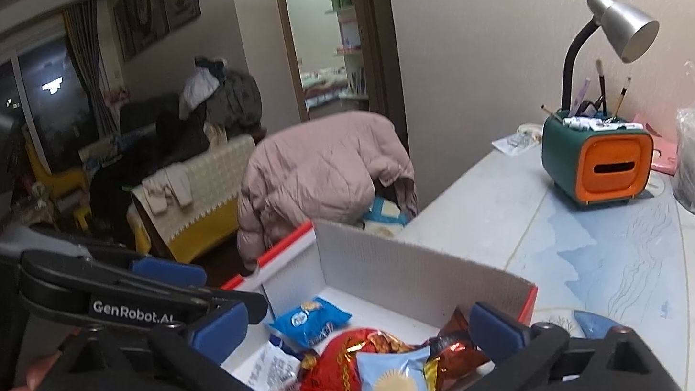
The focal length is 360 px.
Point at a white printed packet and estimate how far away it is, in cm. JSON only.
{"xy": [267, 369], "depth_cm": 34.2}
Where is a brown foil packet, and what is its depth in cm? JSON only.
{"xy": [458, 350], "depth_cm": 30.8}
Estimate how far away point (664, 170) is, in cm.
61.4
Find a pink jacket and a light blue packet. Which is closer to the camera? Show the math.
Pink jacket: pixel (320, 173), depth ~ 103.0 cm
Light blue packet: pixel (391, 379), depth ~ 25.9 cm
Depths: 25.9 < 103.0
Answer: light blue packet
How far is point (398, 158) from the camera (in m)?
1.14
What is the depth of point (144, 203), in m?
1.45
